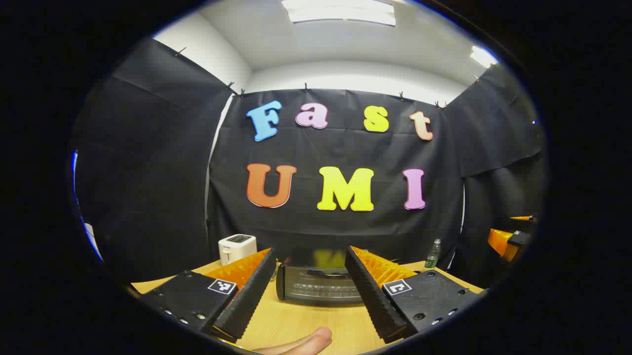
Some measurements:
- From the camera's point of view, is pixel [314, 281] or pixel [404, 89] farther away?
A: pixel [314, 281]
B: pixel [404, 89]
- B
- Give me the range from the camera to pixel [267, 110].
A: 1443 mm
B: 1012 mm
- B
- From the camera, how far is pixel [210, 179]?
A: 426 mm
B: 220 mm
C: 1596 mm
D: 825 mm
- D
- I need the actual distance from pixel [276, 186] to pixel [314, 281], not the on-screen one.
A: 329 mm
B: 649 mm
- B
- What's the z-distance of pixel [276, 186] from the camera?
A: 1915 mm
B: 880 mm
- B
- What is the depth value of pixel [188, 147]?
A: 674 mm
B: 1171 mm
- A
- How far off is pixel [409, 145] from whoever took this picture?
A: 1866 mm
B: 879 mm
C: 414 mm
- B
